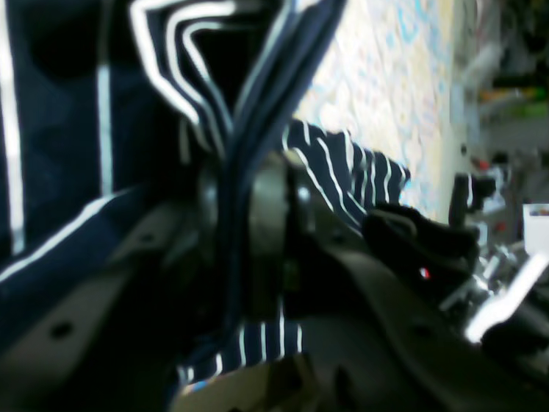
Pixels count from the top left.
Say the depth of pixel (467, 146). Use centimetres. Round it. ~99 cm
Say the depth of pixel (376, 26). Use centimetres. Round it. ~52 cm
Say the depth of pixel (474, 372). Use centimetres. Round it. ~6 cm
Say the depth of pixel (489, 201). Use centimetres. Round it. ~103 cm
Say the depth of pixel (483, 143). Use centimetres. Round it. ~112 cm
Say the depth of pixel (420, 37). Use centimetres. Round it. ~66 cm
